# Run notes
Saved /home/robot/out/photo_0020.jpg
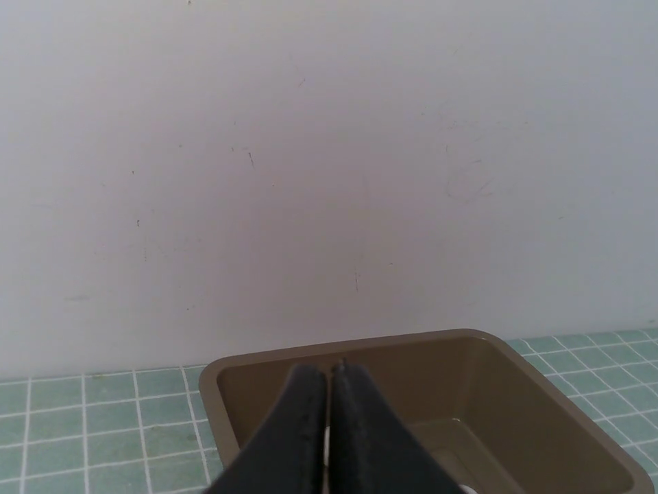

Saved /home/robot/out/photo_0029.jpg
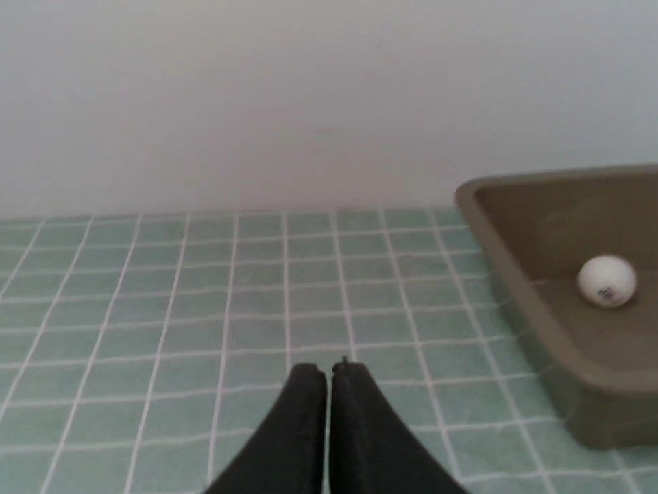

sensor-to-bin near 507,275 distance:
376 millimeters.
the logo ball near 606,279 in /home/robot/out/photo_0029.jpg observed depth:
471 millimeters.
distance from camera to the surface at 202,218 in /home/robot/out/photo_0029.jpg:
610 millimeters.
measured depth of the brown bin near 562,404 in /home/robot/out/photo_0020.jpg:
531 millimeters.
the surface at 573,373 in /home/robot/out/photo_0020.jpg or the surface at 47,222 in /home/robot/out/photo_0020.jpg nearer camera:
The surface at 47,222 in /home/robot/out/photo_0020.jpg.
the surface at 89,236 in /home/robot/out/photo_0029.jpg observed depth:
584 millimeters.
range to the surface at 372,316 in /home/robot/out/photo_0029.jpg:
478 millimeters.
